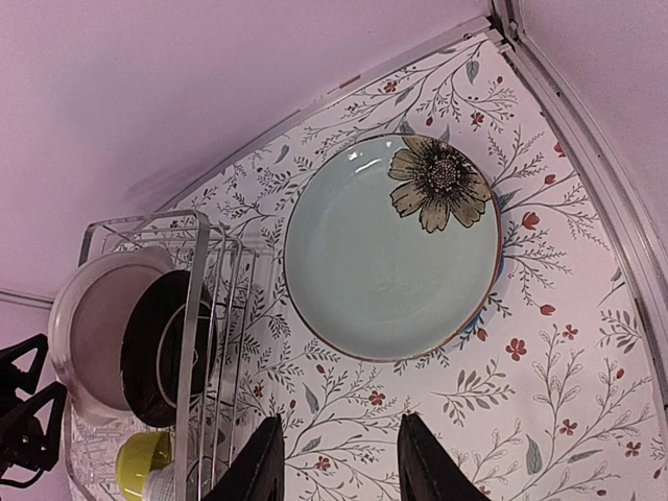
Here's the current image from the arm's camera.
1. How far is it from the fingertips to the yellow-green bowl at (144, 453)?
14.4 inches
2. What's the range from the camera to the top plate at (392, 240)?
12.0 inches
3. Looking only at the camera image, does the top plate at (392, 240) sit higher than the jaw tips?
yes
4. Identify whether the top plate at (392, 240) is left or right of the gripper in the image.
right
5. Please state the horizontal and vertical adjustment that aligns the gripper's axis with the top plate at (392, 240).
right 1.9 inches; down 1.4 inches
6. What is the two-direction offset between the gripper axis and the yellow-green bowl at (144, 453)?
left 8.7 inches; down 10.3 inches
